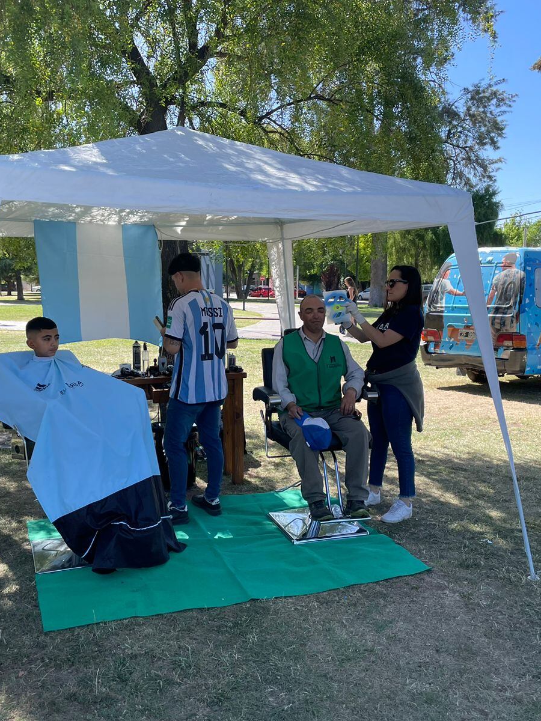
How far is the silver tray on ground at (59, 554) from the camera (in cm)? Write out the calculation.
Opposite edges: (35, 572), (88, 564)
True size ≈ 30.5 cm
Size in pixels = √((88 - 35)² + (572 - 564)²) = 54 px
Focal length ≈ 680 px
Distance from the camera = focal length × true size / size in pixels = 680 × 30.5 / 54 = 384.1 cm
